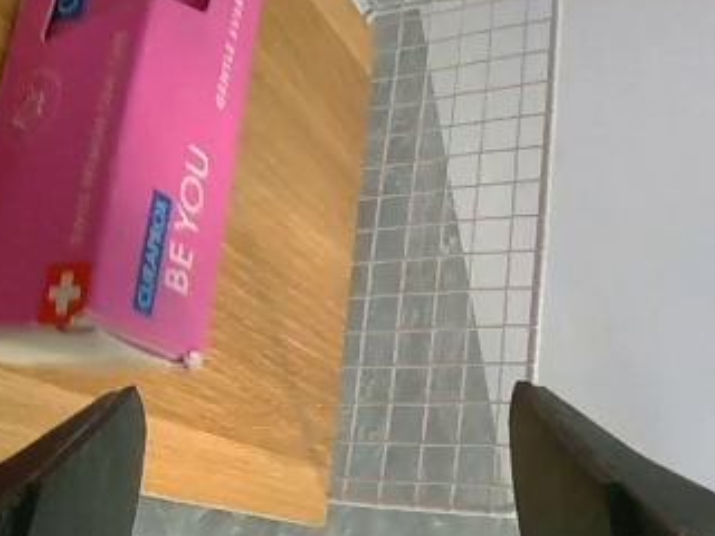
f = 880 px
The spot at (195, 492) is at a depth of 0.226 m.
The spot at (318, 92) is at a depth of 0.295 m.
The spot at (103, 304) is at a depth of 0.142 m.
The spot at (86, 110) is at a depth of 0.155 m.
